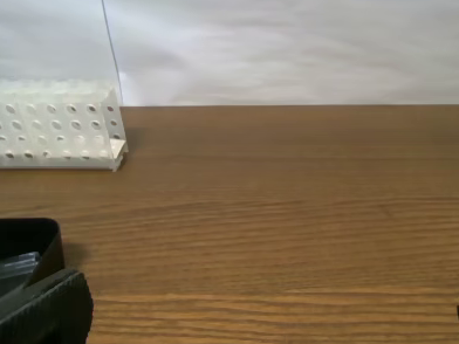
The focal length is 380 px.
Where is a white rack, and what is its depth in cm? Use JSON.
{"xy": [22, 123], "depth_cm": 42.6}
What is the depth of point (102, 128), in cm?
43.0
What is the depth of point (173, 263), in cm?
33.2
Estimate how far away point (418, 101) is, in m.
0.633
